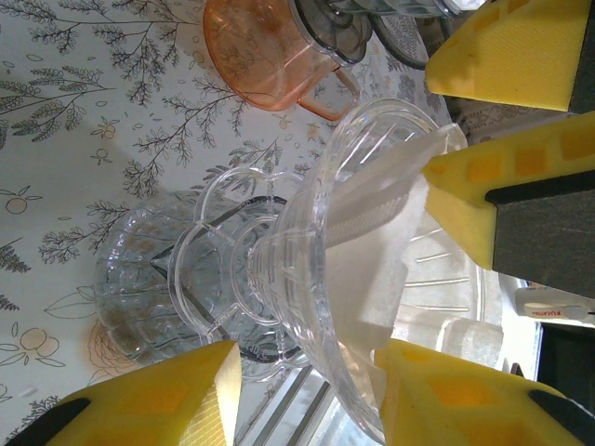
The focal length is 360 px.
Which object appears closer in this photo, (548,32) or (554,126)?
(554,126)

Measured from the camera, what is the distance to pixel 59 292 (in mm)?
188

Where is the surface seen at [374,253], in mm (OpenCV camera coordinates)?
(19, 8, 95)

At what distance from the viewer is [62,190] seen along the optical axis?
7.69 inches

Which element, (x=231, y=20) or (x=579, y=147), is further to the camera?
(x=231, y=20)

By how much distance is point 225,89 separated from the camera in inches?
11.18

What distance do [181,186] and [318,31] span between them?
5.26 inches

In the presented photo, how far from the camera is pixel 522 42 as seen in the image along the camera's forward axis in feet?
0.455

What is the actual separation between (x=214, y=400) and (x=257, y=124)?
261 mm

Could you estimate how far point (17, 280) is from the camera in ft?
0.578

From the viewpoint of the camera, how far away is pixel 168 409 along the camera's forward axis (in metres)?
0.062

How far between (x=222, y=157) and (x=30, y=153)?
12.0 centimetres

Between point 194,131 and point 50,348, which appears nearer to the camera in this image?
point 50,348

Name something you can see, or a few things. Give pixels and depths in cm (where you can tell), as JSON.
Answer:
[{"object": "white coffee filter", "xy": [372, 260], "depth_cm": 9.5}, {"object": "clear glass dripper", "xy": [307, 269]}, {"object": "glass server", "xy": [149, 279]}]

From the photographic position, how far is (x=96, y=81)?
0.215 m

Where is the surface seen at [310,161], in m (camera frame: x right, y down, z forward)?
(0.010, -0.060, 0.346)

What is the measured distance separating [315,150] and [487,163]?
260mm

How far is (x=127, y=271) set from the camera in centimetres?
21.2
